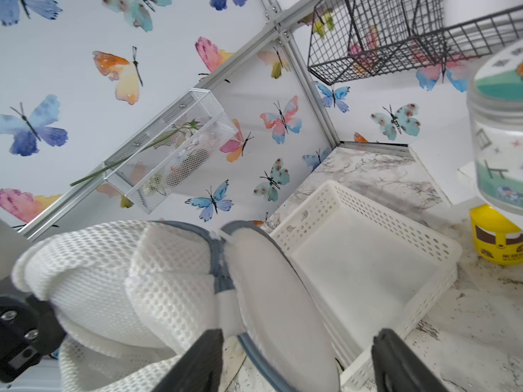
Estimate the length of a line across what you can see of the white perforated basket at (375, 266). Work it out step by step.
True size ≈ 33.4 cm
Edges: (288, 216), (414, 326)
Apparent size = √((414 − 288)² + (326 − 216)²) = 167 px
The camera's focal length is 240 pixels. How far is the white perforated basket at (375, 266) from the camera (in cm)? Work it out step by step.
Distance = focal length × true size ÷ apparent size = 240 × 33.4 ÷ 167 = 48.0 cm
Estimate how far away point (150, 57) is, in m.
0.58
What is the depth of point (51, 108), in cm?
52.0
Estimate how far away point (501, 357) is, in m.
0.30
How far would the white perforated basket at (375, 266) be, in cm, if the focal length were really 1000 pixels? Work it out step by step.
Distance = focal length × true size ÷ apparent size = 1000 × 33.4 ÷ 167 = 200.0 cm
